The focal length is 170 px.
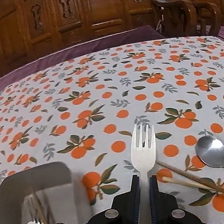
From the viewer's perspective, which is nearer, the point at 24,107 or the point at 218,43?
the point at 24,107

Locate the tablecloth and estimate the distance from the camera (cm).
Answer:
(173, 74), 36.7 cm

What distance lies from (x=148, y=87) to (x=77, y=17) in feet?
3.209

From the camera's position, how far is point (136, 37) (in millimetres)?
950

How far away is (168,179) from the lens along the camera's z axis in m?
0.193

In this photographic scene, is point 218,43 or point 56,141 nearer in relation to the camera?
point 56,141

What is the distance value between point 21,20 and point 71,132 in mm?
1190

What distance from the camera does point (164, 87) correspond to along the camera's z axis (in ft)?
1.104

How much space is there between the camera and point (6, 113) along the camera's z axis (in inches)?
16.85

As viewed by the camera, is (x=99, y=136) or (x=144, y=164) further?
(x=99, y=136)

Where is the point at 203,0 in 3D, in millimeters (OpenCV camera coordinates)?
(627, -898, 971)

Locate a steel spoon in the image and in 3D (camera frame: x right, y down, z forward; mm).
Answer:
(212, 151), at (131, 49, 192)

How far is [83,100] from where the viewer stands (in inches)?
14.33

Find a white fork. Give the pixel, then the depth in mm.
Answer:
(143,149), 150 mm

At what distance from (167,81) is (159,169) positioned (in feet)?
0.689

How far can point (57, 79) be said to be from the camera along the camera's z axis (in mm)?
480

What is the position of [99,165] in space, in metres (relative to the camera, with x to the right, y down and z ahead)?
(-0.020, 0.075, 0.234)

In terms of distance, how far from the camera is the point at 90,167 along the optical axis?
235 millimetres

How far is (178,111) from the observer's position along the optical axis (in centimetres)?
27.7

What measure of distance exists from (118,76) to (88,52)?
58.0 centimetres

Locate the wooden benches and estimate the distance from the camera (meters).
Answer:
(95, 10), 1.028 meters

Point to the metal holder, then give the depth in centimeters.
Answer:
(6, 199), 18.2 centimeters
